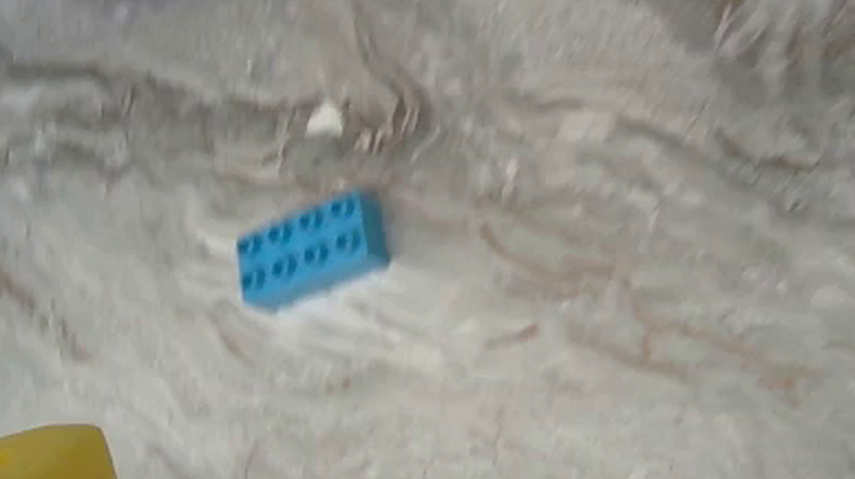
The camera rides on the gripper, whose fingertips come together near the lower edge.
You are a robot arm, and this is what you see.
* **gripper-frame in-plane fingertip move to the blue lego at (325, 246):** 80 mm left, 129 mm down
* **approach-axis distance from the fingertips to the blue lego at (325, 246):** 243 mm
